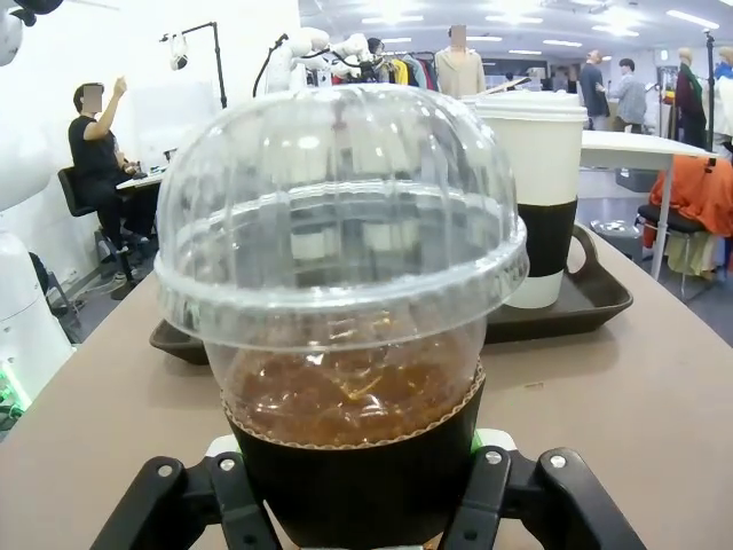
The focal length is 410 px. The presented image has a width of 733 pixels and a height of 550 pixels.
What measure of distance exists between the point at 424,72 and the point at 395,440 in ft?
12.801

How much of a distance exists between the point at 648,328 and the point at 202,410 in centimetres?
35.1

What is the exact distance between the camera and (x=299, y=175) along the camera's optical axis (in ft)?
0.251

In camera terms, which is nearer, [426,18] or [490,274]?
[490,274]

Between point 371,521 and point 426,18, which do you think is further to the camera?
point 426,18

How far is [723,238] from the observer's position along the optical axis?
1.831m

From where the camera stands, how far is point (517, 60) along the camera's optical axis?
204.43 inches

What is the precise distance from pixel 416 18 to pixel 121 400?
6091 millimetres

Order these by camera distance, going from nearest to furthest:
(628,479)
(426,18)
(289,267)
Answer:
(289,267), (628,479), (426,18)

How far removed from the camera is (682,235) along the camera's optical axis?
1951mm

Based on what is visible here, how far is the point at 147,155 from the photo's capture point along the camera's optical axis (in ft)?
6.115

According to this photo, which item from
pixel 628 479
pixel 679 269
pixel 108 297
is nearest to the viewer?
pixel 628 479

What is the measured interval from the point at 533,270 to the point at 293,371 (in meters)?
0.270

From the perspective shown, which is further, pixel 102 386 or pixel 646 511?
pixel 102 386

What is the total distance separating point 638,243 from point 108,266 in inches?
155.57

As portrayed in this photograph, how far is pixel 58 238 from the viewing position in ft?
8.536

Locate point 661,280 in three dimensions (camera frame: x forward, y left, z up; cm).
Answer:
(210.7, -181.4, 3.9)

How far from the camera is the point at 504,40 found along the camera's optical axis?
5.039 meters

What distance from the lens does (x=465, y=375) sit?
9.1 centimetres

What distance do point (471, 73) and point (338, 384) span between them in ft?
13.724

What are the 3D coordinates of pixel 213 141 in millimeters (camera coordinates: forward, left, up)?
(81, 33, 31)

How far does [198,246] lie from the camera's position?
8.0 cm

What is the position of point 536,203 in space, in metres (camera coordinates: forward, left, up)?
(0.281, -0.123, 0.060)
